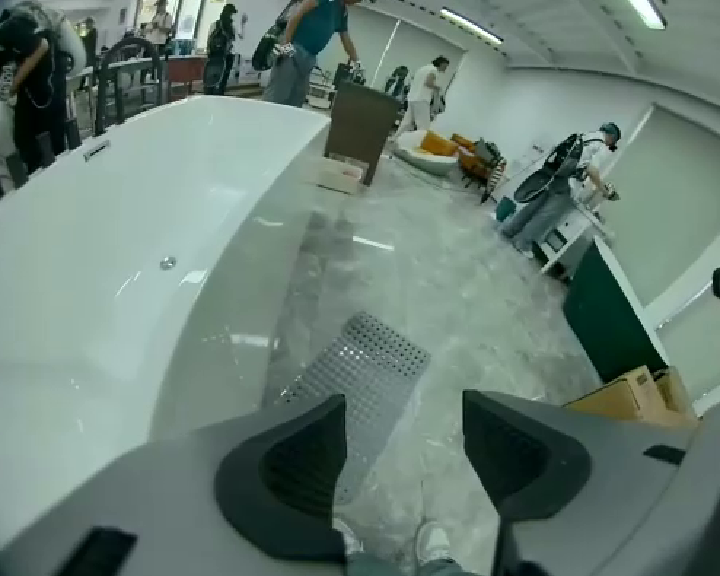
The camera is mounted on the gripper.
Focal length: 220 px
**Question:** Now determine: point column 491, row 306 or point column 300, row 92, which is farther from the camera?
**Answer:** point column 300, row 92

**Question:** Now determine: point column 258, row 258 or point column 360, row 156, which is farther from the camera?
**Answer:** point column 360, row 156

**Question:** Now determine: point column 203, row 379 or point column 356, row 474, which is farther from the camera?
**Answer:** point column 356, row 474

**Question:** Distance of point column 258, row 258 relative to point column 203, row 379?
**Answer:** 25.6 cm

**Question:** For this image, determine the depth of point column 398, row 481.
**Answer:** 55.8 cm

